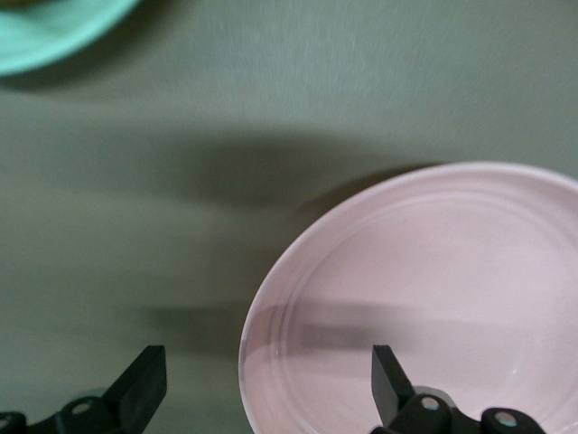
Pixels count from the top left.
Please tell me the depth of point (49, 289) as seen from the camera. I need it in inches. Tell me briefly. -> The estimated depth of point (49, 289) from the camera is 6.9 inches.
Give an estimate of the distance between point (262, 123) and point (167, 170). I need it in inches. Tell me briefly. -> A string stretched from point (262, 123) to point (167, 170) would measure 1.9 inches.
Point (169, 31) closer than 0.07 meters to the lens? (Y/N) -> N
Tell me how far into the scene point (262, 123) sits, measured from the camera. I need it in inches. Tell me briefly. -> From the lens, point (262, 123) is about 6.0 inches away.
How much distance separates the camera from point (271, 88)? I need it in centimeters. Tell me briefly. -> The camera is separated from point (271, 88) by 14.8 centimeters.
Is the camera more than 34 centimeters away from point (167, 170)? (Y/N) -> N
